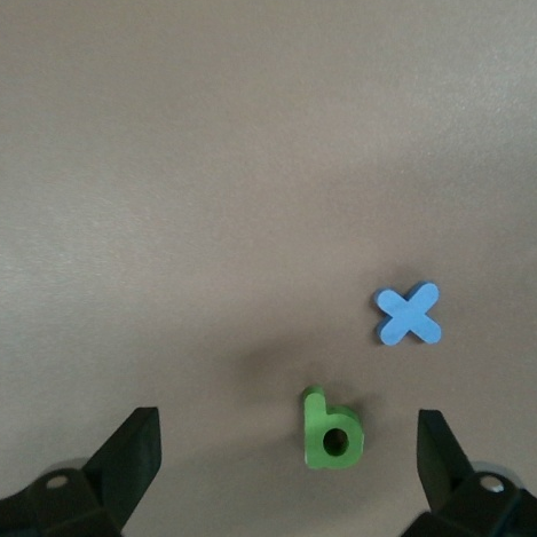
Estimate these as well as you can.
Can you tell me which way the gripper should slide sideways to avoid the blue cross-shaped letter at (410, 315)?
left

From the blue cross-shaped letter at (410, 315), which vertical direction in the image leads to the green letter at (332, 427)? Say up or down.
down

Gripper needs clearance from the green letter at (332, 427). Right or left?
left

